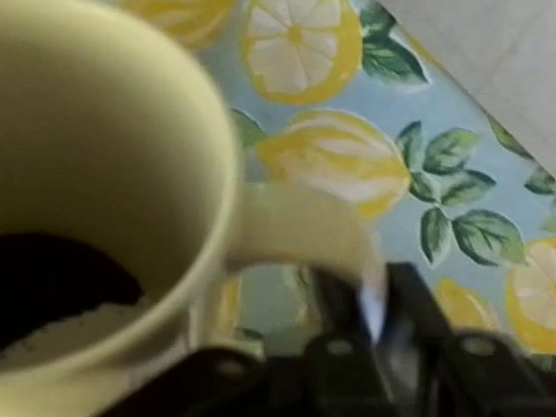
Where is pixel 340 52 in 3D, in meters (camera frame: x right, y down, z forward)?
(0.035, -0.090, 0.454)

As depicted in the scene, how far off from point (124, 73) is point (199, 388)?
82 millimetres

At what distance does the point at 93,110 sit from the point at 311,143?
0.901ft

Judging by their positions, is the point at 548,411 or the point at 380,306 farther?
the point at 380,306

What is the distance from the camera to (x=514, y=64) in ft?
4.62

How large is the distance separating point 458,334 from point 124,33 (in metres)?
0.09

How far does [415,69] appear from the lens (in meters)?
0.47

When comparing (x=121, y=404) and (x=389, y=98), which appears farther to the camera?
(x=389, y=98)

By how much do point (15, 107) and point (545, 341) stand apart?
0.40 m

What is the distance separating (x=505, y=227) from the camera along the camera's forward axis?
0.49m

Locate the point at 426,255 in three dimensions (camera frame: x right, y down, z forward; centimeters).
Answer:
(8.8, 2.8, 46.8)

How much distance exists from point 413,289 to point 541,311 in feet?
1.20

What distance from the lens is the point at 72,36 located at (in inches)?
6.52

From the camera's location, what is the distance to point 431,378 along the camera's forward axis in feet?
0.45

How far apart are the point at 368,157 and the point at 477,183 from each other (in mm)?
73

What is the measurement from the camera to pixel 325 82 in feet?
1.48

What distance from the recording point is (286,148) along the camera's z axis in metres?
0.44

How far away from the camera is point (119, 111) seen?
0.585ft

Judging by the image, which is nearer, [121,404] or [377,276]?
[121,404]

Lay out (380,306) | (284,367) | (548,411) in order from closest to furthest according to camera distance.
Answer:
(548,411)
(284,367)
(380,306)

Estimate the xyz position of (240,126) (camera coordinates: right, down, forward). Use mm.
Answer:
(-21, -46, 434)

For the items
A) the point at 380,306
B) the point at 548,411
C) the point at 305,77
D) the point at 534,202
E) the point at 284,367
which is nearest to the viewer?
the point at 548,411

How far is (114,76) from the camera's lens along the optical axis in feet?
0.56
